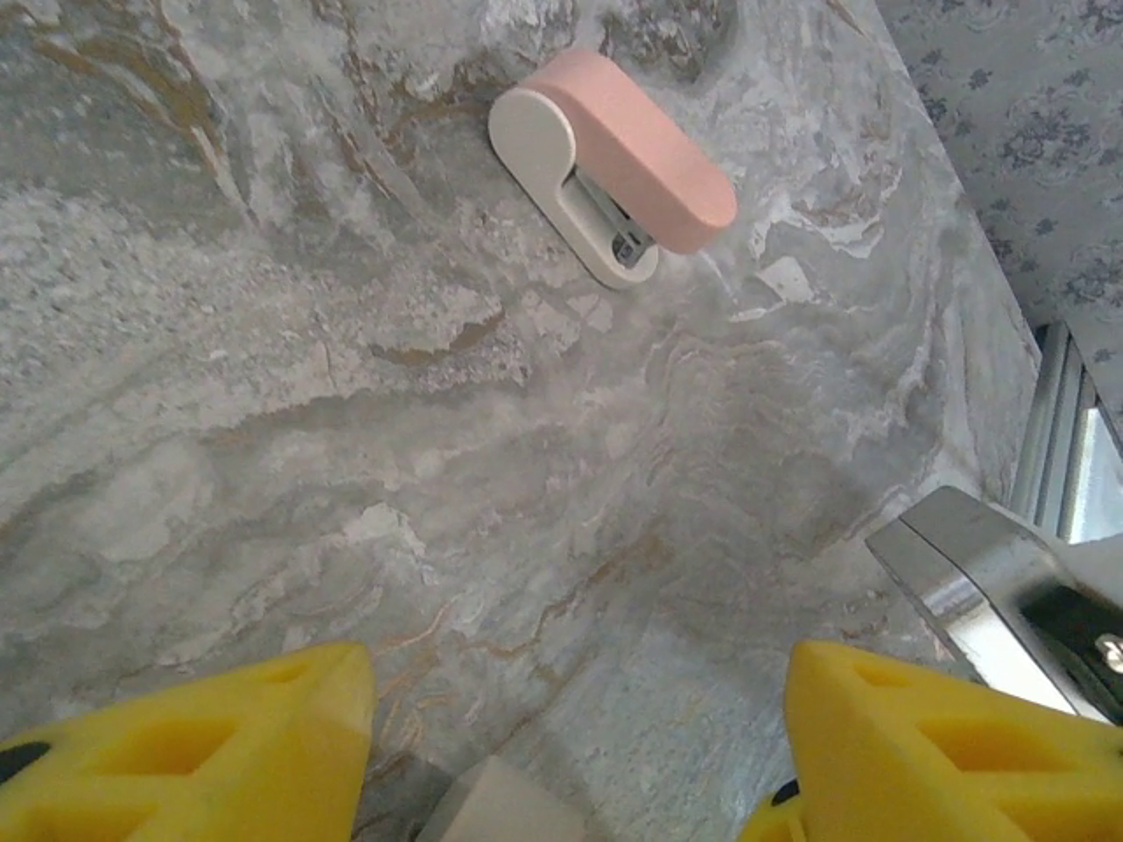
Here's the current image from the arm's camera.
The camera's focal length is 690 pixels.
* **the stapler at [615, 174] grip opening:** 4.2cm
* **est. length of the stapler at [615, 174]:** 6.0cm
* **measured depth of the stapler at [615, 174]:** 17.9cm
